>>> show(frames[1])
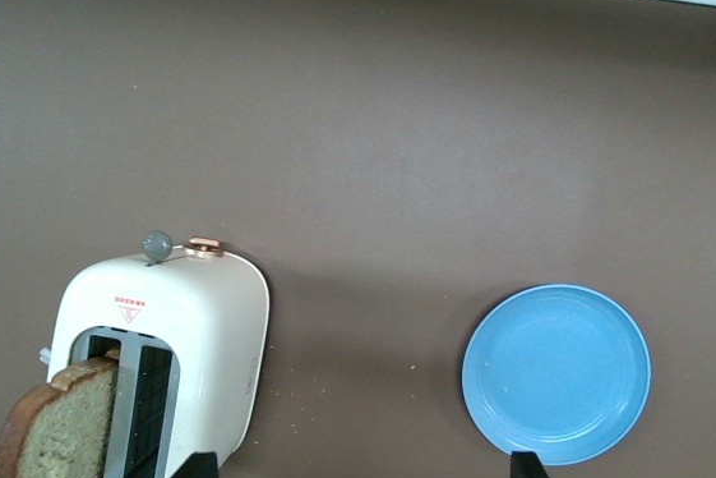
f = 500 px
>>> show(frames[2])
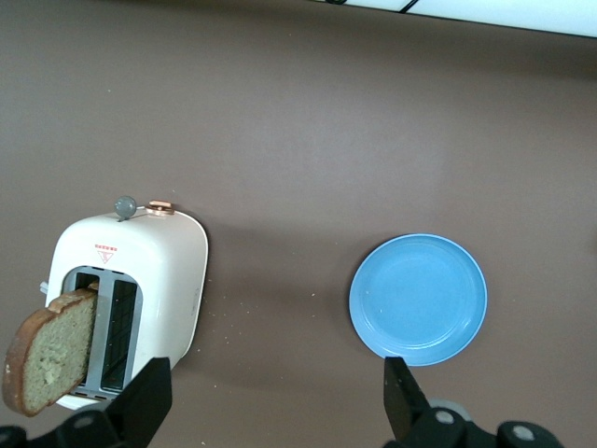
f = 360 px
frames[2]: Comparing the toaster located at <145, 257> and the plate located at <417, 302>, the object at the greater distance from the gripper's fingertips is the plate.
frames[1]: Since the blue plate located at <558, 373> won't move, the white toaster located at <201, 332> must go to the right in the image to meet it.
